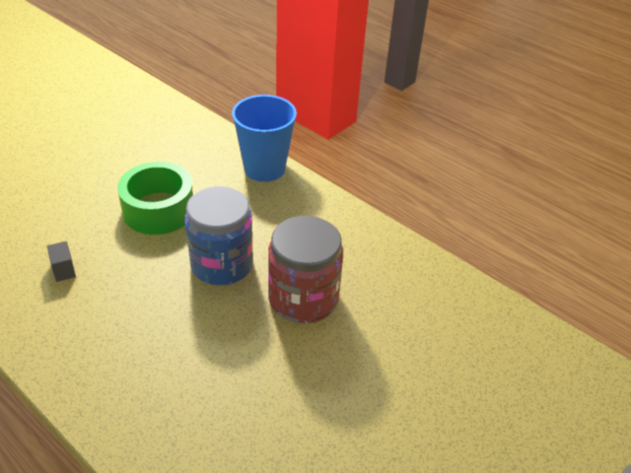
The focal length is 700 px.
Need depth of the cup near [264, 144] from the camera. 38.6 in
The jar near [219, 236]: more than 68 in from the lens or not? no
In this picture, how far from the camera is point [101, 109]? 45.6 in
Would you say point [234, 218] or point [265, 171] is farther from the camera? point [265, 171]
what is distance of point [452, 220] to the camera 92.2 in
